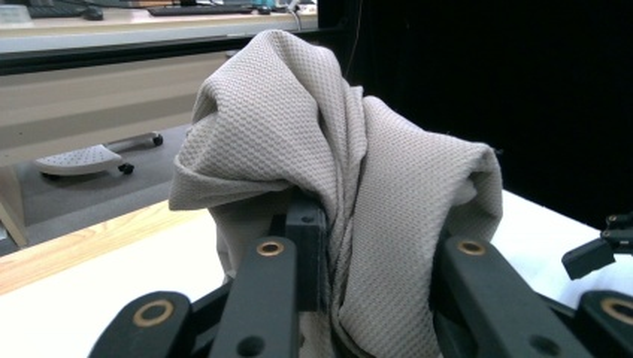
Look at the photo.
Q: From where the camera sits, does the fabric near (351, 179) lie nearer than point (209, 321)? Answer yes or no.
A: No.
Q: From where the camera sits, does point (84, 38) lie nearer than point (524, 272)? Answer yes or no.
A: No.
Q: From where the camera sits, does point (178, 242) lie nearer than point (170, 29)? Answer yes or no.
A: Yes.
Q: From where the camera sits, does point (414, 272) lie nearer than point (54, 30)? Answer yes or no.
A: Yes.
Q: Say how far point (84, 38) is from the fabric near (351, 179). (Unit: mm) No need to be exact.
A: Around 1248 mm.
Q: Determine the distance from point (170, 29) to point (54, 30). (Unit: mm) No need to be exact.
A: Around 347 mm.
Q: how far point (209, 321) from point (178, 242)
(Unit: mm) No need to be exact.
A: Around 348 mm.
